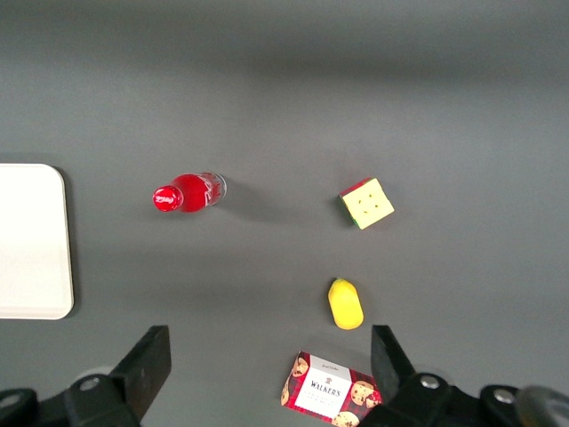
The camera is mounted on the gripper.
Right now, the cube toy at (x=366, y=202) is 15 in from the gripper tips.
